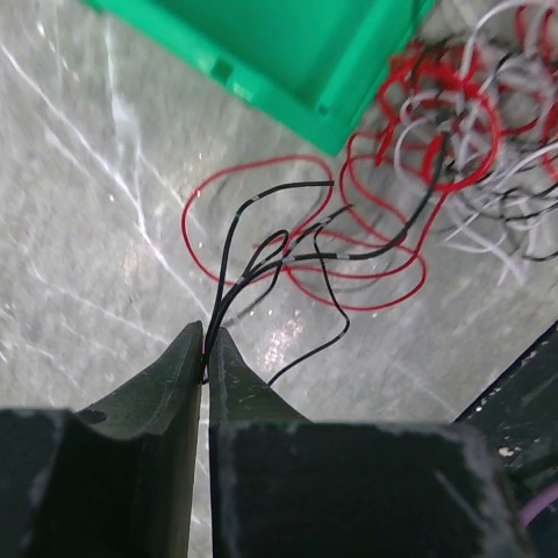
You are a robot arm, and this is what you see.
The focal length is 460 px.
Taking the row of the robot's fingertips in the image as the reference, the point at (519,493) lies below it.
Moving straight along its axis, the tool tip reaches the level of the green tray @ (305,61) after 149mm.
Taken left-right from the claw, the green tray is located 44mm to the right.
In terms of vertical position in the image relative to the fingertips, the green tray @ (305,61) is further up.
